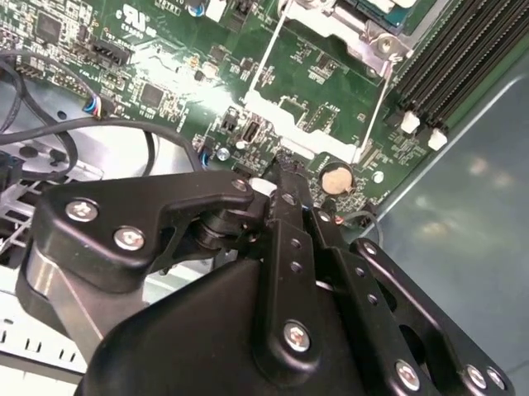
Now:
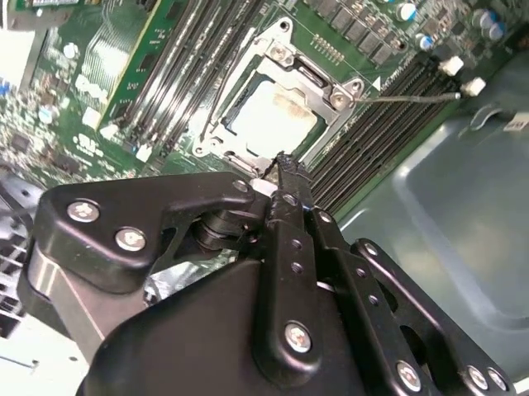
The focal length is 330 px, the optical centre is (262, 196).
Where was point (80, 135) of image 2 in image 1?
[125, 7]
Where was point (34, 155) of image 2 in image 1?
[67, 46]
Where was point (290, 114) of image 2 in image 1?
out of view
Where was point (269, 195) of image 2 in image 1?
moved
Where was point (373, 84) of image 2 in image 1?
out of view
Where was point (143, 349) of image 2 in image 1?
on the gripper
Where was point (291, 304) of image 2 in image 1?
on the gripper
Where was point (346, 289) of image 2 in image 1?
on the gripper
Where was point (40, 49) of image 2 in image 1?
out of view
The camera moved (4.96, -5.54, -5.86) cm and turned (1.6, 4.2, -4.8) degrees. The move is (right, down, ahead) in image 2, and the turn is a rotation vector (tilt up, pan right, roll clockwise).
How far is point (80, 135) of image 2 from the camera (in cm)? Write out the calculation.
Same point in image 1: (125, 7)
Lens distortion: small
Without the rotation = (125, 7) rotated by (-1.6, -4.2, 4.8) degrees = (115, 1)
Parallax in y = 1 - 135 = -134 px
Pixels from centre = 1 - 196 = -195 px
Depth = (focal length * move down - pixels from centre * move ahead) / parallax = (330 * (-5.54) - (-195) * (-5.86)) / (-134) = (-1828.2 - 1142.7) / (-134) = -2970.9 / (-134) = 22.2 cm
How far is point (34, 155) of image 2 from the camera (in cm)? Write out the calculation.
Same point in image 1: (67, 46)
Lens distortion: small
Without the rotation = (67, 46) rotated by (-1.6, -4.2, 4.8) degrees = (49, 33)
Parallax in y = 33 - 155 = -122 px
Pixels from centre = 33 - 196 = -163 px
Depth = (focal length * move down - pixels from centre * move ahead) / parallax = (330 * (-5.54) - (-163) * (-5.86)) / (-122) = (-1828.2 - 955.18) / (-122) = -2783.38 / (-122) = 22.8 cm
